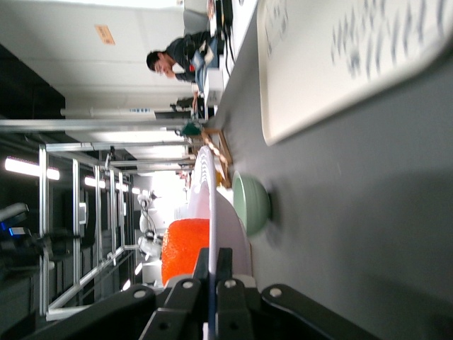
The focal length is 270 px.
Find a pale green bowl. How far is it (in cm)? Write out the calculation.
Location: (250, 197)
Endpoints: (238, 172), (262, 226)
Apparent size = √((262 − 238)² + (226 − 172)²) = 59 px
Actual size ≈ 11.6 cm
Distance from the camera = focal length × actual size ÷ apparent size = 270 × 11.6 ÷ 59 = 53.1 cm
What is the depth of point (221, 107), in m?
1.161
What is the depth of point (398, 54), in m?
0.197
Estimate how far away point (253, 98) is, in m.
0.627
